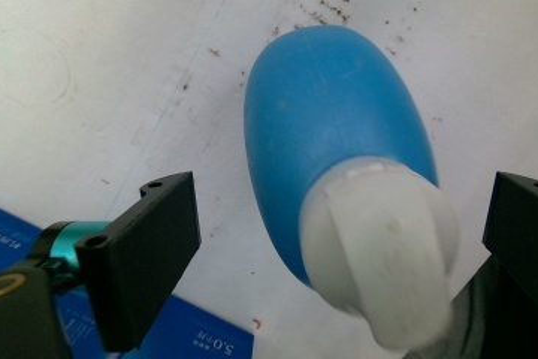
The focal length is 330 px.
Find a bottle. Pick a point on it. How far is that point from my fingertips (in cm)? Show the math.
Where the fingertips would meet: at (340, 201), depth ≈ 11.4 cm
Bottle: at (357, 210), depth ≈ 6.0 cm
Forward = object depth - fingertip depth = 6.0 - 11.4 = -5.4 cm
Right of the fingertips ≈ -0.1 cm
Down from the fingertips ≈ -0.2 cm
Distance = √(forward² + right² + down²) = √((-5.4)² + (-0.1)² + (-0.2)²) = 5.4 cm
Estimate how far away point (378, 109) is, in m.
0.08
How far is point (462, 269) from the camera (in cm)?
29.8
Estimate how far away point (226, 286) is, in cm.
27.7
